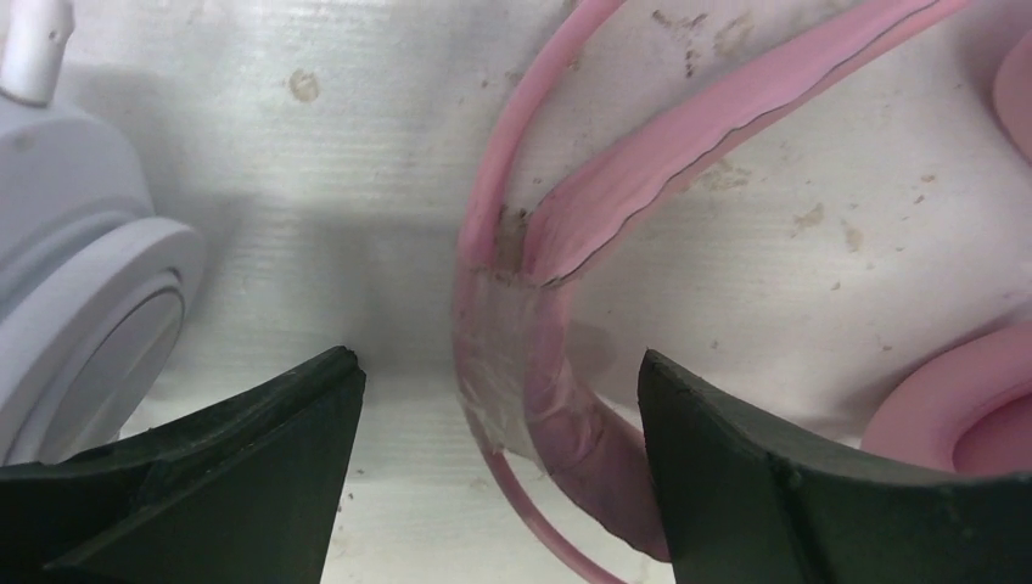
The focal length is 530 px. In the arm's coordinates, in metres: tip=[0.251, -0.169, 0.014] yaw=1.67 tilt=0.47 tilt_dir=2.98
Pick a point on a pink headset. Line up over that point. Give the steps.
Pink headset: pixel (539, 416)
Spot straight below the gripper: (495, 358)
Error right in the picture ≈ 0.006 m
Error up in the picture ≈ 0.009 m, after correcting for the viewing angle (in raw pixels, the point is below the landing spot)
Picture right, in the arm's axes = (cos(yaw), sin(yaw)) = (cos(1.67), sin(1.67)) = (-0.099, 0.995)
Picture up, in the arm's axes = (-sin(yaw), cos(yaw)) = (-0.995, -0.099)
Move = error right · picture right + error up · picture up = 0.006 · (-0.099, 0.995) + 0.009 · (-0.995, -0.099) = (-0.010, 0.005) m
Target = tip + move = (0.251, -0.169) + (-0.010, 0.005) = (0.241, -0.164) m
Length of the move = √((-0.010)² + 0.005²) = 0.011 m
Already lined up (within 0.02 m)? 0.011 < 0.02, so yes
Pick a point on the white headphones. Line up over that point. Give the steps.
White headphones: pixel (101, 262)
Spot straight below the gripper: (495, 358)
Error right in the picture ≈ -0.065 m
Error up in the picture ≈ 0.049 m
Picture right, in the arm's axes = (cos(yaw), sin(yaw)) = (cos(1.67), sin(1.67)) = (-0.099, 0.995)
Picture up, in the arm's axes = (-sin(yaw), cos(yaw)) = (-0.995, -0.099)
Move = error right · picture right + error up · picture up = -0.065 · (-0.099, 0.995) + 0.049 · (-0.995, -0.099) = (-0.042, -0.070) m
Target = tip + move = (0.251, -0.169) + (-0.042, -0.070) = (0.209, -0.239) m
Length of the move = √((-0.042)² + (-0.070)²) = 0.082 m
Already lined up (within 0.02 m)? 0.082 ≥ 0.02, so no
